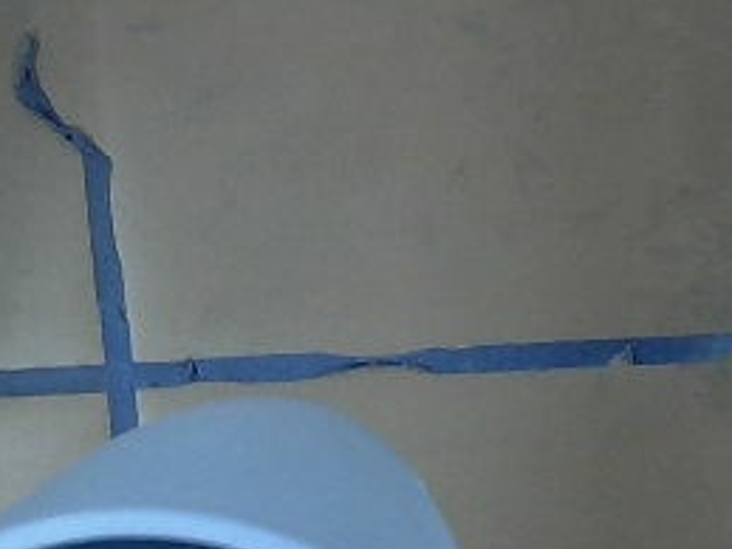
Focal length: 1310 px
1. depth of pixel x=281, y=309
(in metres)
roughly 0.456 meters
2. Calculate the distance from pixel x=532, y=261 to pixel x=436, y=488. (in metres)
roughly 0.088 meters
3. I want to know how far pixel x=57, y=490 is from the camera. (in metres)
roughly 0.161 meters
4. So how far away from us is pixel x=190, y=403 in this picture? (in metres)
roughly 0.462 meters
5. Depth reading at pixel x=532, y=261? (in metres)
roughly 0.448 meters
